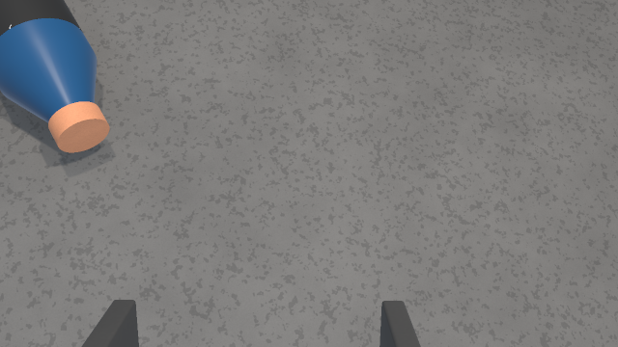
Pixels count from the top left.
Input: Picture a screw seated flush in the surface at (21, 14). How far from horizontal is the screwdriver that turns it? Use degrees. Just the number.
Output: 90
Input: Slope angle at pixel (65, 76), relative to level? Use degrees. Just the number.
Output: 30
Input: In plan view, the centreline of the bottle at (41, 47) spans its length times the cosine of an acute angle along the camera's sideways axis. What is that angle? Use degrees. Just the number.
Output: 57
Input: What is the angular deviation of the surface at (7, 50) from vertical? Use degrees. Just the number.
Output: 57
